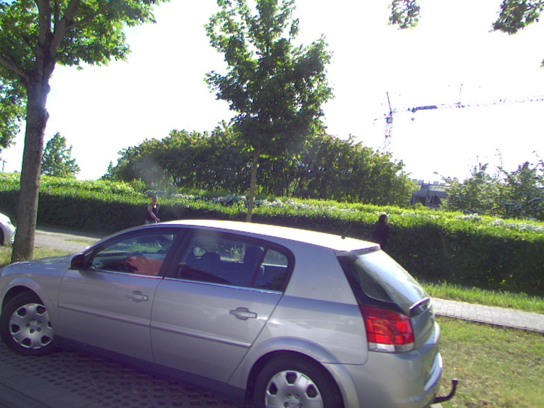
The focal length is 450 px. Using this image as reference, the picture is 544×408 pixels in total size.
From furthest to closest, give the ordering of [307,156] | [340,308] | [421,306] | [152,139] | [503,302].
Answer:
[152,139], [307,156], [503,302], [421,306], [340,308]

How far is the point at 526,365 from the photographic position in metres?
5.40

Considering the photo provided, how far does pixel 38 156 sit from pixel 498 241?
11.3m

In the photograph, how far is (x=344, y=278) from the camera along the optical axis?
315 centimetres

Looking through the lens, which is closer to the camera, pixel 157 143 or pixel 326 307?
pixel 326 307

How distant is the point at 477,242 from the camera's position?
1249 centimetres

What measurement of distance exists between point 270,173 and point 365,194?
6.74m

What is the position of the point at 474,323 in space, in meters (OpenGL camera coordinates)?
(3.10, -1.77, -6.92)

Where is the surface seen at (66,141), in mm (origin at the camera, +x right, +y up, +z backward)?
(-19490, 5663, -43005)

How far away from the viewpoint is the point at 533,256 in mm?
12006

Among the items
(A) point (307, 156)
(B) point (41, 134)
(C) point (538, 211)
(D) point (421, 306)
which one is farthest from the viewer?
(A) point (307, 156)

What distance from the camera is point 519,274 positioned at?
12.1 m

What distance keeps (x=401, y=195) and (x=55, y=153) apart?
31.5 meters

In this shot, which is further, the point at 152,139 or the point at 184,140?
the point at 152,139

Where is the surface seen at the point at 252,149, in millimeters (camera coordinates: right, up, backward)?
(-507, 1282, -11299)

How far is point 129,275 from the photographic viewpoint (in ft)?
12.4

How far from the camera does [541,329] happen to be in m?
6.69

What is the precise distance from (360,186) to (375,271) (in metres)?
28.0

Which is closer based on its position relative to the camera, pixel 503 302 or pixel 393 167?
pixel 503 302

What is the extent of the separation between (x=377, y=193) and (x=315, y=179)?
4965 millimetres

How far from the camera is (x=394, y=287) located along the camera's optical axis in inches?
130

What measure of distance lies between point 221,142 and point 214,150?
1180 mm

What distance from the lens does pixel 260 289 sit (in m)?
3.36
